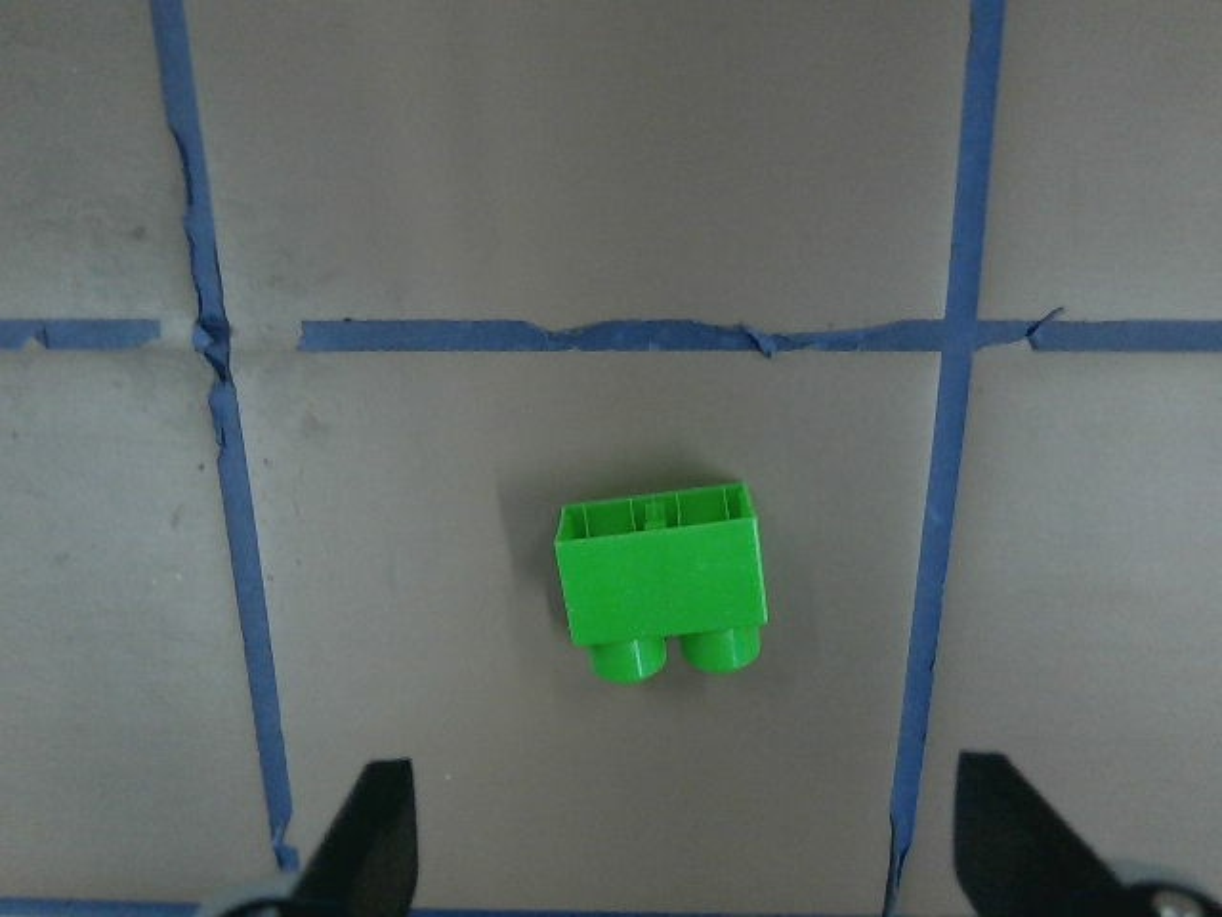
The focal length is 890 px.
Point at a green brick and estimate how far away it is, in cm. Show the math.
Location: (659, 591)
Opposite edges: (565, 600), (763, 572)
Apparent span = √((763 - 565)² + (600 - 572)²) = 200 px
Real span ≈ 6.2 cm
Depth = focal length · real span / apparent span = 890 · 6.2 / 200 = 27.6 cm
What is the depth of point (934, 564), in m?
0.307
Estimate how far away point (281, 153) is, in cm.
27.1
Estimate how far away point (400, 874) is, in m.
0.136
